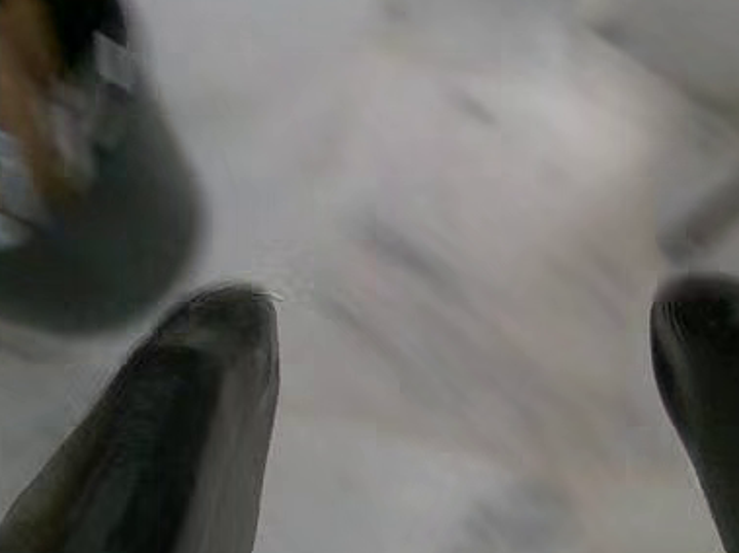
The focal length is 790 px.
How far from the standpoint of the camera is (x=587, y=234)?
0.765m

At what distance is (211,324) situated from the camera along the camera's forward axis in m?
0.077

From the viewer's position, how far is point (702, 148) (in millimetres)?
784

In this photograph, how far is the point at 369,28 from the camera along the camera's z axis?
32.35 inches

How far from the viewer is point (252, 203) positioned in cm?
78.6

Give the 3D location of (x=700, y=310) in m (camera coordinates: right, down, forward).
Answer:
(0.036, 0.004, 0.087)

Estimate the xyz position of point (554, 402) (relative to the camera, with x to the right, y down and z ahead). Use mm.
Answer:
(161, 110, 696)

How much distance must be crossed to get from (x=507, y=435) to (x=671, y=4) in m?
0.474

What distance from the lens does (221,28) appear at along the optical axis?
83.3 centimetres

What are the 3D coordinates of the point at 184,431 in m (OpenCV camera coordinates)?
(-0.015, 0.012, 0.063)

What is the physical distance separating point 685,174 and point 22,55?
603 millimetres

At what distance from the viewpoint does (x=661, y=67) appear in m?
0.798

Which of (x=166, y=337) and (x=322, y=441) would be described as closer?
(x=166, y=337)

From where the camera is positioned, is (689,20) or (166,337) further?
(689,20)

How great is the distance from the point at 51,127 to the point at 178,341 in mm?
581

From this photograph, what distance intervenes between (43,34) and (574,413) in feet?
1.750

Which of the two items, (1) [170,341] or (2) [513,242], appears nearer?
(1) [170,341]

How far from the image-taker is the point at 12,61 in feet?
1.810

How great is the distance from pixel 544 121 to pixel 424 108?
12.2cm

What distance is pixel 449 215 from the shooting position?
30.37 inches

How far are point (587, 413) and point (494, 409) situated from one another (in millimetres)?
81
